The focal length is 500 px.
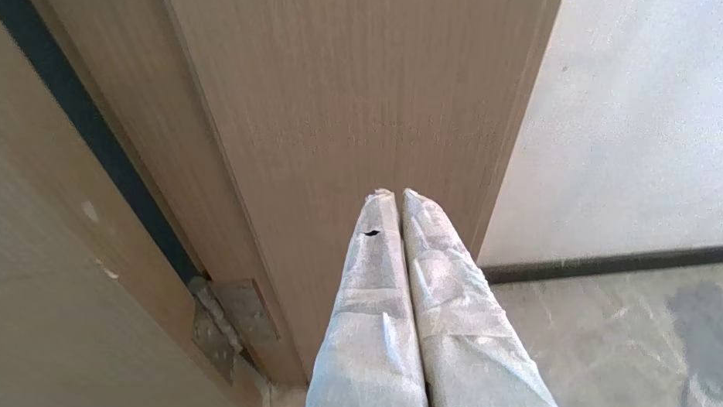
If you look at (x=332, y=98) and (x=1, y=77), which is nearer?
(x=1, y=77)

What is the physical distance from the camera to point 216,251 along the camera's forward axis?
0.430 metres

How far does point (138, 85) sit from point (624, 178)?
1.924ft

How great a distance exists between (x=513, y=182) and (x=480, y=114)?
1.141ft

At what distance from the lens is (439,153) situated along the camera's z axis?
0.333 metres

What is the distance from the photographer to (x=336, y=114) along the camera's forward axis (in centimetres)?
29.8

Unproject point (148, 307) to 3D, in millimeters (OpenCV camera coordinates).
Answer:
(-156, 76, 361)

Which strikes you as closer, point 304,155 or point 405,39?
point 405,39

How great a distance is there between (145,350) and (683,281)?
0.826m

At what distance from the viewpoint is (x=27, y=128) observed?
246mm

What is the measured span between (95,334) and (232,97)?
228mm

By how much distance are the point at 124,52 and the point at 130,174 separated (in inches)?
3.91

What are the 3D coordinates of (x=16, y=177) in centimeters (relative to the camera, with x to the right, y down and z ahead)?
(-16.5, -1.2, 23.8)

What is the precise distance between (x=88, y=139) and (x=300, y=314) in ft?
0.913

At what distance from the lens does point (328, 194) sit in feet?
1.175

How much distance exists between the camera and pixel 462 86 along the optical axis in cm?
28.9

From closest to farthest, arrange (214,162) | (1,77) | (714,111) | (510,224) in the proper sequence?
(1,77), (214,162), (714,111), (510,224)

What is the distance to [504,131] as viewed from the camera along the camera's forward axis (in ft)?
1.057

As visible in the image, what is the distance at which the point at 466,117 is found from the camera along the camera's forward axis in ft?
1.015

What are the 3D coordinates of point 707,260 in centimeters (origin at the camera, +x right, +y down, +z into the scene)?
(58.0, 9.6, 84.6)

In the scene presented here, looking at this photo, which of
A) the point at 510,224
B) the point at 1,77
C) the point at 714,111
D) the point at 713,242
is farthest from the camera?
the point at 713,242

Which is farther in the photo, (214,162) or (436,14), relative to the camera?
(214,162)

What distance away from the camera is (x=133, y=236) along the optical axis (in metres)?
0.348
